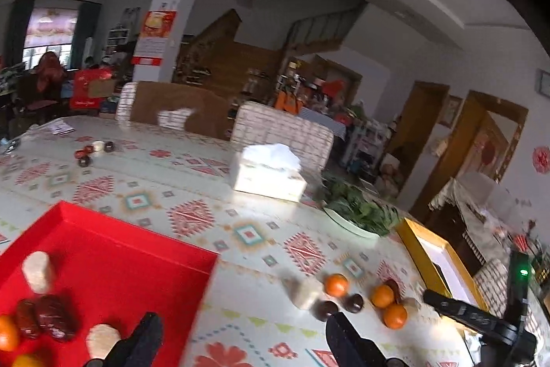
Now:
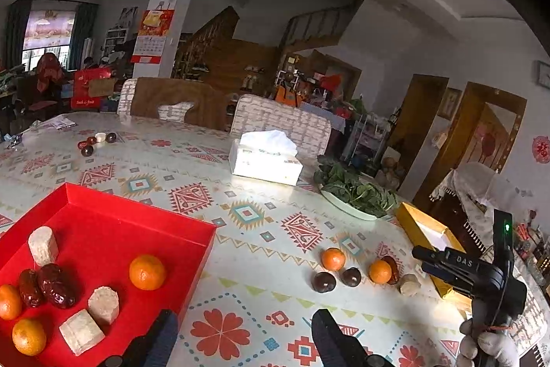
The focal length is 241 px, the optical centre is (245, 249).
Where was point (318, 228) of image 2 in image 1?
[321, 250]
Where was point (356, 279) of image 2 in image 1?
[359, 306]
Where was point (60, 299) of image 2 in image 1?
[59, 335]
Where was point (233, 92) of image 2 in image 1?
[234, 96]
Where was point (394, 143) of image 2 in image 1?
[393, 149]
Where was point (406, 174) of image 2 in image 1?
[405, 182]
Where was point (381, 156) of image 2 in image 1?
[381, 162]
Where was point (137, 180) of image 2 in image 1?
[135, 196]
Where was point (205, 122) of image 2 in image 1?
[206, 129]
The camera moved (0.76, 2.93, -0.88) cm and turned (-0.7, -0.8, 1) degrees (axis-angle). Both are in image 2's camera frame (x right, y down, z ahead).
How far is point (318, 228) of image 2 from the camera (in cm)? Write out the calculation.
Same point in image 1: (321, 250)
Lens distortion: small
Without the rotation = (321, 250) rotated by (0.7, 0.8, -1) degrees = (325, 246)
Disparity in y = 246 − 228 = 18 px
Pixels from centre = 246 − 249 = -3 px
Depth = (focal length × move down − pixels from centre × move ahead) ÷ disparity = (241 × 2.93 − (-3) × (-0.88)) ÷ 18 = (706.13 − 2.64) ÷ 18 = 703.49 ÷ 18 = 39.1 cm
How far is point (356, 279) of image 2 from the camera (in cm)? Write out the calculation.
Same point in image 1: (359, 306)
Lens distortion: too large to triangulate
Depth ≈ 29.2 cm
